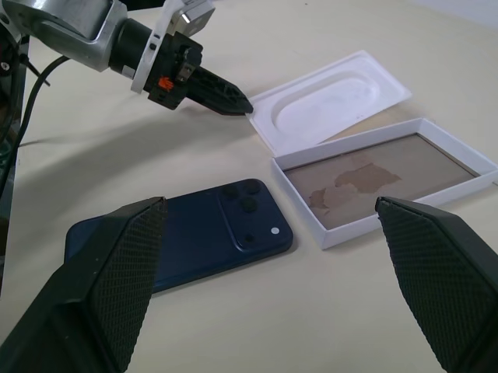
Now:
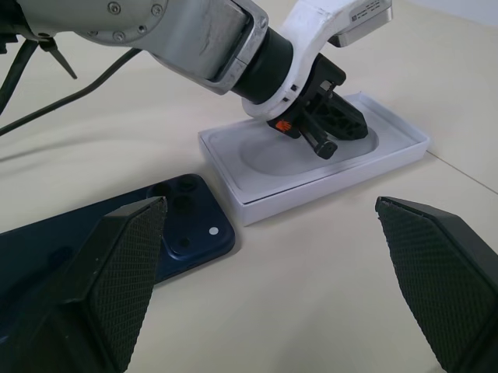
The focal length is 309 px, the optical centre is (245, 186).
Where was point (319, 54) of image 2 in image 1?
moved
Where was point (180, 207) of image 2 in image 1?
[245, 206]
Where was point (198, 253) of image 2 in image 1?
[260, 249]
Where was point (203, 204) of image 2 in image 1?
[266, 206]
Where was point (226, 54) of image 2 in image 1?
moved
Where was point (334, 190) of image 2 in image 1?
hidden
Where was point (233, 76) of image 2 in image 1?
moved
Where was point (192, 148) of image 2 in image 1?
[255, 155]
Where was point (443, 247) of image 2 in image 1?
on the gripper
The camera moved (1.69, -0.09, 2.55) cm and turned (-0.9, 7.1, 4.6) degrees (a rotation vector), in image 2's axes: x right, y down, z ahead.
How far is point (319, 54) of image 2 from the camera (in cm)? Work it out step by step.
Same point in image 1: it moved, so can't triangulate
Depth ~ 20.5 cm
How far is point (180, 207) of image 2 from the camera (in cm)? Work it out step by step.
Same point in image 1: (245, 206)
Lens distortion: small
Without the rotation = (245, 206) rotated by (0.9, -7.1, -4.6) degrees = (208, 203)
Disparity in x = 208 - 180 = 28 px
Pixels from centre = 208 - 245 = -37 px
Depth = (focal length * move right - pixels from centre * move ahead) / disparity = (309 * 1.69 - (-37) * 2.55) / 28 = (522.21 - (-94.35)) / 28 = 616.56 / 28 = 22.0 cm
